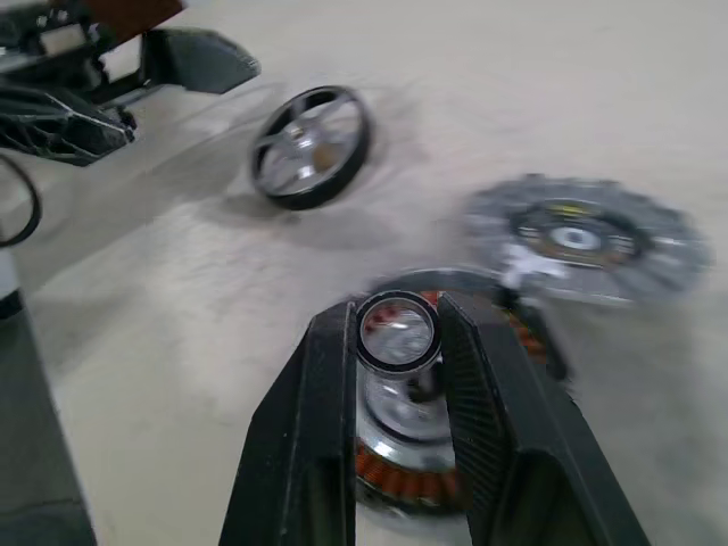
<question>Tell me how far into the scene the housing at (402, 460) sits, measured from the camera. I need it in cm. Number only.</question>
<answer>14.3</answer>
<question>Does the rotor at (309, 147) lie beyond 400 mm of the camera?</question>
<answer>No.</answer>
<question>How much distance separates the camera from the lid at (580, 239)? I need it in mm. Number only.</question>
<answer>185</answer>
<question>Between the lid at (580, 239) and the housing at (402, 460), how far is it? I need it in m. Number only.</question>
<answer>0.116</answer>
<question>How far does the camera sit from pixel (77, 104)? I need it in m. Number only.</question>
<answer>0.179</answer>
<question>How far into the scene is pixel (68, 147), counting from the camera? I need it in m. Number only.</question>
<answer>0.180</answer>
